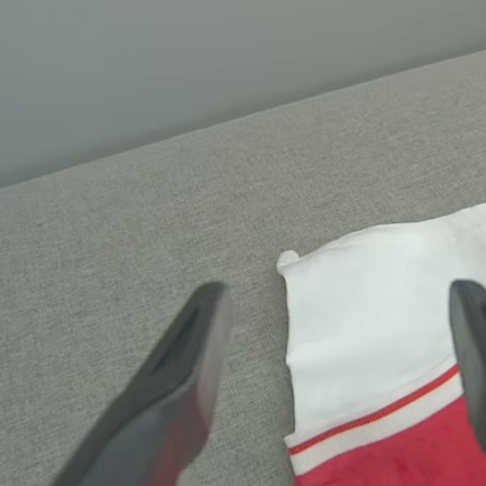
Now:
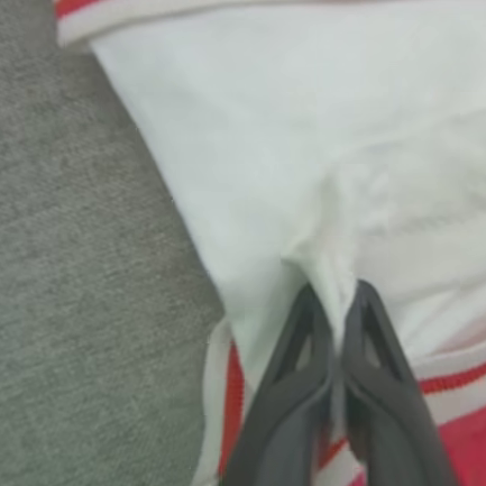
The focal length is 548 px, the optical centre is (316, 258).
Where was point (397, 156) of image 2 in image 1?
out of view
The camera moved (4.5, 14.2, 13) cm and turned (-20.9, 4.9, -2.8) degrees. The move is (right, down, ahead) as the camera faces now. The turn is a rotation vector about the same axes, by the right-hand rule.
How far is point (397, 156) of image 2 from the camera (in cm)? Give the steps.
Match in image 1: out of view, so can't triangulate
Depth ~ 10.7 cm
